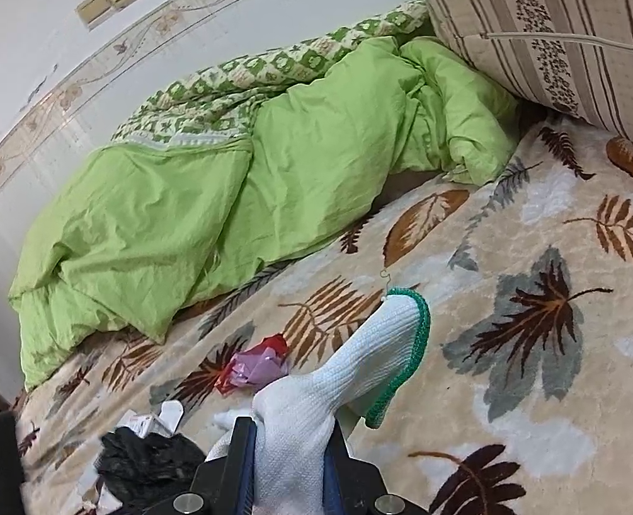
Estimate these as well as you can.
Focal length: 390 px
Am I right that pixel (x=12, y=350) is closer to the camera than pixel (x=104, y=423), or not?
no
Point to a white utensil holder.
This image doesn't seem to have a white utensil holder in it.
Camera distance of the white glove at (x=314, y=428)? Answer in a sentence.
The camera is separated from the white glove at (x=314, y=428) by 10.3 centimetres.
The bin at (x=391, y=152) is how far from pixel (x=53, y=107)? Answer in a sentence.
I don't see any bin in this image.
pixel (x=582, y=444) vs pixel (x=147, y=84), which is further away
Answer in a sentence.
Between pixel (x=582, y=444) and pixel (x=147, y=84), the one lying at greater depth is pixel (x=147, y=84).
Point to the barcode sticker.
I don't see a barcode sticker.
